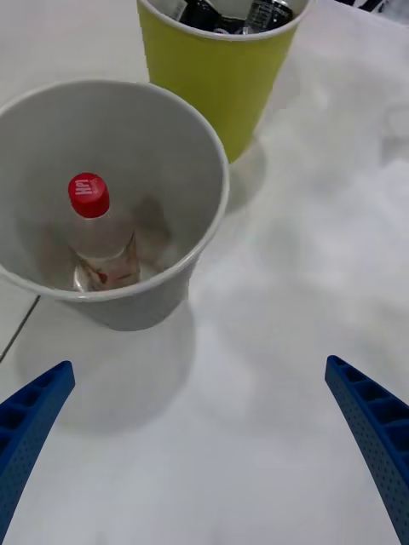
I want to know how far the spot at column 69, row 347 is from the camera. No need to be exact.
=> 0.43 m.
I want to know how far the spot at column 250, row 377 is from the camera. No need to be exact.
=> 0.43 m.
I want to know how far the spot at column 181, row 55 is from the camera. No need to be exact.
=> 0.36 m.
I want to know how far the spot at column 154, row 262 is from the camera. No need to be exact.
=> 0.46 m.
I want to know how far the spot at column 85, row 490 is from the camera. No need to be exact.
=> 0.37 m.
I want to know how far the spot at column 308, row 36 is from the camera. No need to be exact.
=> 0.69 m.
